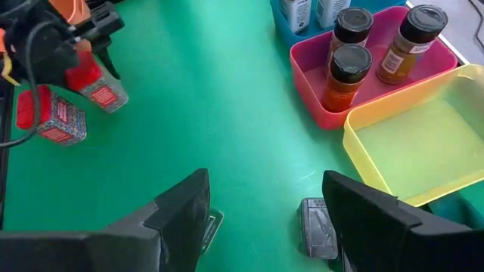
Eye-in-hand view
Q: If arms enter from the left and right edges of the photo and the nearer arm always does the grasp, should the left arm take the yellow bin at (414,137)?
A: no
Q: If you covered the half of the photo that does show the part of the yellow bin at (414,137), which half would stay visible, left or right?
A: left
